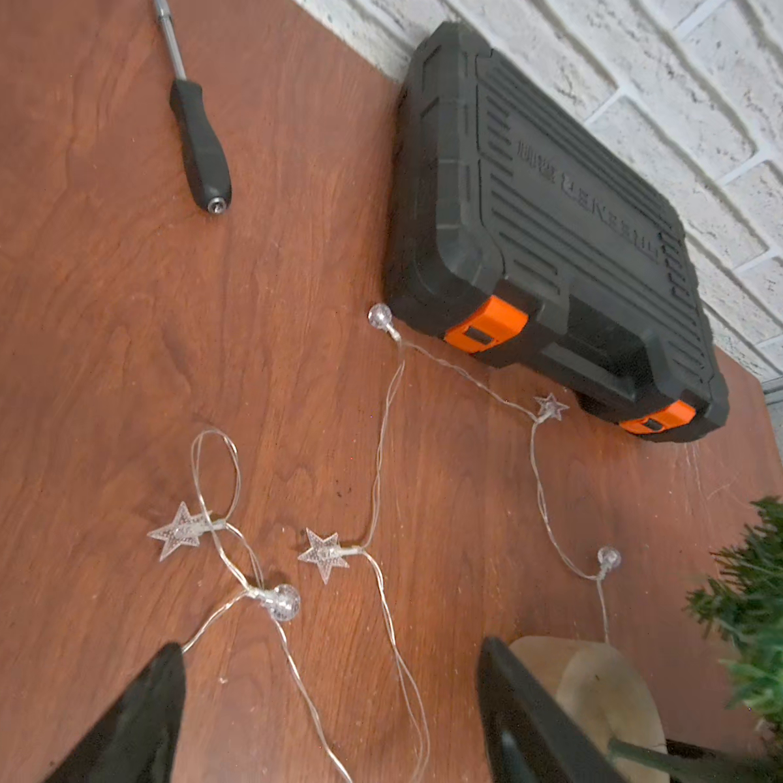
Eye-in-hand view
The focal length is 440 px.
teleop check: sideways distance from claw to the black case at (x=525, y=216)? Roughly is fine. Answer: Something like 14 centimetres right.
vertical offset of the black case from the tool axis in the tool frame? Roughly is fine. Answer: Roughly 6 centimetres up.
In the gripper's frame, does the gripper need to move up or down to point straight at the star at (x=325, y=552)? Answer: It's down in the gripper's frame.
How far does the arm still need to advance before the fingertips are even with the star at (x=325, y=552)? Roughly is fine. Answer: 13 centimetres forward.
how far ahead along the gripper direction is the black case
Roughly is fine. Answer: That'd be 30 centimetres.
